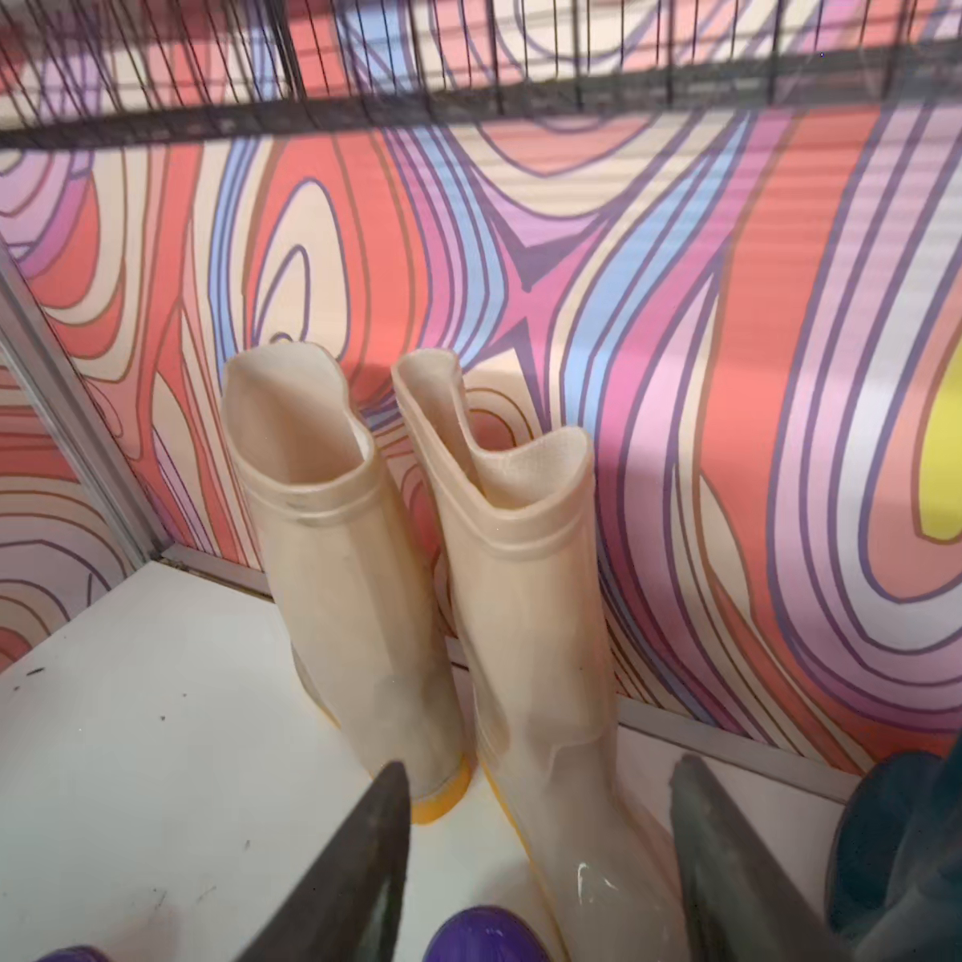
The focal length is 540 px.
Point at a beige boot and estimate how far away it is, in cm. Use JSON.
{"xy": [350, 586], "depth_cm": 23.5}
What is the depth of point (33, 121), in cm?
39.5
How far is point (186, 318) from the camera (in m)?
0.446
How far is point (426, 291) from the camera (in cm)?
34.3
